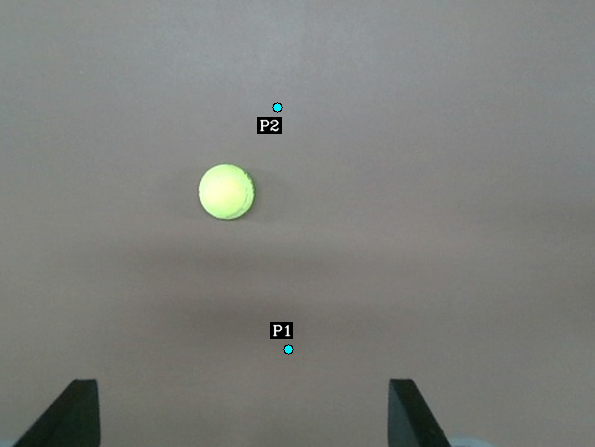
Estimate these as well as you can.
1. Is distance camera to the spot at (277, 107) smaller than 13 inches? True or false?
false
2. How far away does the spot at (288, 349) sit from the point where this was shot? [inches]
25.9
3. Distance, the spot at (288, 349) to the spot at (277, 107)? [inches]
12.4
